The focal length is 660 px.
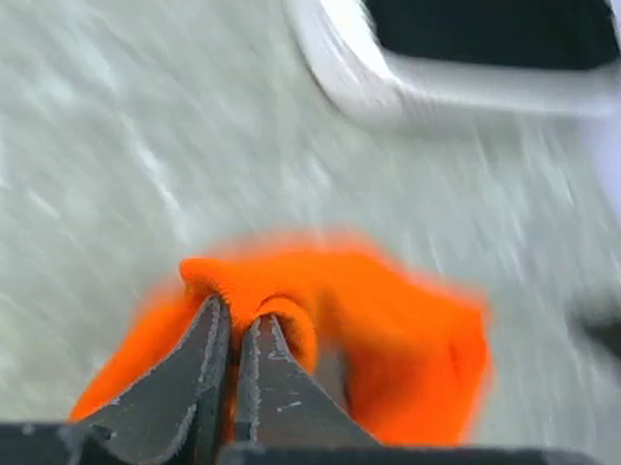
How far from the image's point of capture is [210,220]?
1.636 feet

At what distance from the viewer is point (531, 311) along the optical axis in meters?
0.618

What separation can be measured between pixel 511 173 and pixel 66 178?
0.447 metres

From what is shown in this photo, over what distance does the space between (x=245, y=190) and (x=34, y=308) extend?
0.189 metres

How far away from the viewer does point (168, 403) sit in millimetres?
85

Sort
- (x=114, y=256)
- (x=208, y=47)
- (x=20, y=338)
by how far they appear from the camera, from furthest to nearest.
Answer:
1. (x=208, y=47)
2. (x=114, y=256)
3. (x=20, y=338)

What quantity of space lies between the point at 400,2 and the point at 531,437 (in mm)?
438

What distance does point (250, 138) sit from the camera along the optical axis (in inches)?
21.72

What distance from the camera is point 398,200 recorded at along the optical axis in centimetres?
60.1

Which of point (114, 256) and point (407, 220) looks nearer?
point (114, 256)

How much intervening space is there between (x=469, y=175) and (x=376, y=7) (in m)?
0.199

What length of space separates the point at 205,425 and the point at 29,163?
0.421 metres

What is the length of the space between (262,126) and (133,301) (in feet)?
0.653

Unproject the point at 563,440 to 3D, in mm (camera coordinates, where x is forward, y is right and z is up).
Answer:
(568, 214, -177)

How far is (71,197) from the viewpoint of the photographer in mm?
454

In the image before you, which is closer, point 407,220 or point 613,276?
point 407,220

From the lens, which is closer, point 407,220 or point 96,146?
point 96,146

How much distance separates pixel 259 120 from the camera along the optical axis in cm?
56.5

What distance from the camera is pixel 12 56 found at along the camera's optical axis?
48.0 cm

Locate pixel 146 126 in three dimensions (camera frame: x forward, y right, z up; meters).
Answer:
(0.509, -0.129, 0.083)

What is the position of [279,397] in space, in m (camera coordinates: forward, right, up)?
(0.089, -0.004, -0.022)

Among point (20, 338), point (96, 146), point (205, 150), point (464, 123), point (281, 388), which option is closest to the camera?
point (281, 388)

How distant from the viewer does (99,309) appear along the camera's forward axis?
1.409ft
